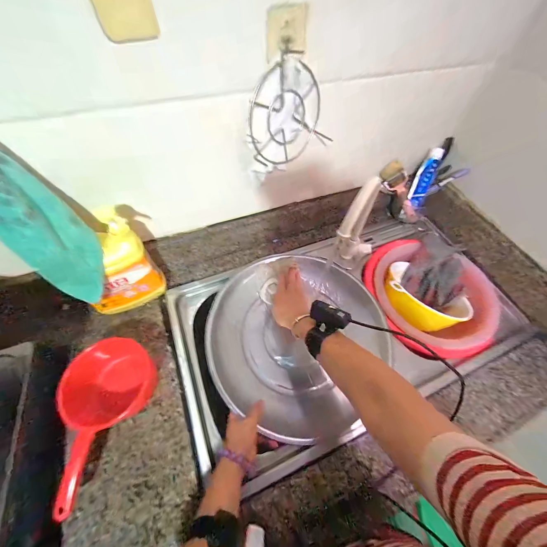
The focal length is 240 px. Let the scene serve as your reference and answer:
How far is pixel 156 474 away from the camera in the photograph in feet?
1.313

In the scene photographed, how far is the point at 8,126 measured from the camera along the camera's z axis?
309 mm

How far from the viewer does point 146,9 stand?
0.342 metres

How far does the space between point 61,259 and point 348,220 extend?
0.463 m

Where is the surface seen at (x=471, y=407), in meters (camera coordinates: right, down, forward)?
(0.395, 0.267, 0.469)

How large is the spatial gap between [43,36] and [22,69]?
0.166 ft

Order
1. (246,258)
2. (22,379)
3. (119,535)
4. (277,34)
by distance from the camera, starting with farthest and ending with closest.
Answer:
1. (246,258)
2. (22,379)
3. (119,535)
4. (277,34)

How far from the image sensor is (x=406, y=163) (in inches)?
26.55

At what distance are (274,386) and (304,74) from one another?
56.2cm

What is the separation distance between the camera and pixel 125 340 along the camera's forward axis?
0.441m

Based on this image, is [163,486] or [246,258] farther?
[246,258]

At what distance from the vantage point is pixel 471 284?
24.44 inches

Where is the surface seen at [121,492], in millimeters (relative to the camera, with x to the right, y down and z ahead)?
(-248, 357, 384)

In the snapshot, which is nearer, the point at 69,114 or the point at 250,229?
the point at 69,114

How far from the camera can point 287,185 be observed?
59.2 centimetres

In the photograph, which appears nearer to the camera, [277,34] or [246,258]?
[277,34]

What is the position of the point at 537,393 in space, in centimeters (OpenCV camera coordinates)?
(55.0, 25.0, 49.1)

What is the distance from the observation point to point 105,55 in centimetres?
34.8

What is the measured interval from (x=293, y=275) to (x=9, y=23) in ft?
1.871

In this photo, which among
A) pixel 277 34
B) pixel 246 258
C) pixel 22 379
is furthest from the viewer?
pixel 246 258

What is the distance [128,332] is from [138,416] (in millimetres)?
175

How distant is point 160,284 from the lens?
1.779 feet

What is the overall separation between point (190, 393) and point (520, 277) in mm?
790
